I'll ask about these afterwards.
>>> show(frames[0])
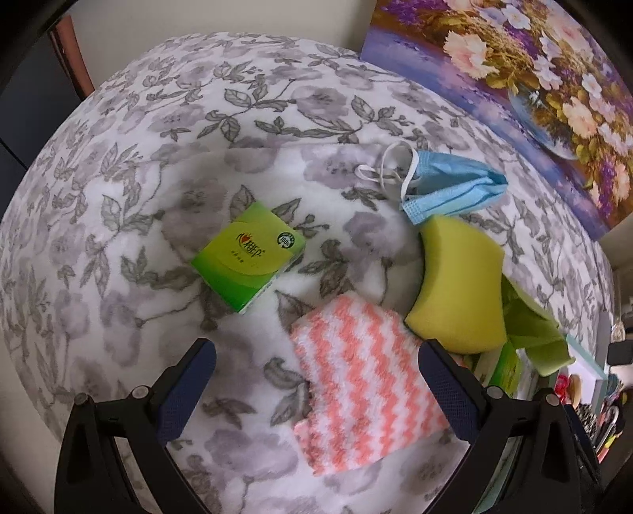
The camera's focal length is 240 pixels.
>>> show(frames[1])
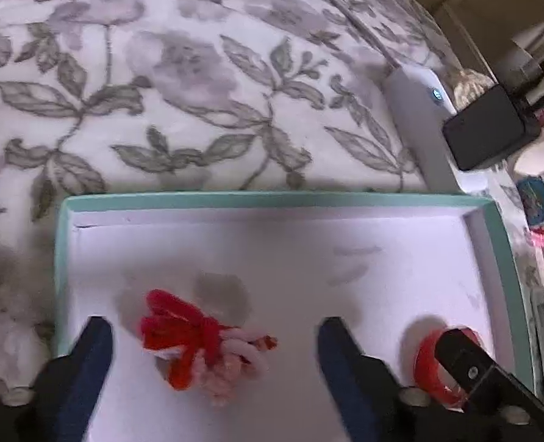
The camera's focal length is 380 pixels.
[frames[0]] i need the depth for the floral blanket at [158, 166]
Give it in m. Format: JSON {"value_m": 0.173}
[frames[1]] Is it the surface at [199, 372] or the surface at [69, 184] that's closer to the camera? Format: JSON {"value": "surface at [199, 372]"}
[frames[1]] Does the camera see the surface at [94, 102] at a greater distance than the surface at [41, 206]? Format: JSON {"value": true}
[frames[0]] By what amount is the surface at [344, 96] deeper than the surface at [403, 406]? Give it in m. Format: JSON {"value_m": 0.104}
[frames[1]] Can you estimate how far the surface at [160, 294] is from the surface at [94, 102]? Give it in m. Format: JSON {"value_m": 0.121}
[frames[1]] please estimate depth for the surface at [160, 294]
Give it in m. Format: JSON {"value_m": 0.144}
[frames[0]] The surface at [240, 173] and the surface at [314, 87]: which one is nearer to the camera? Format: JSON {"value": "surface at [240, 173]"}
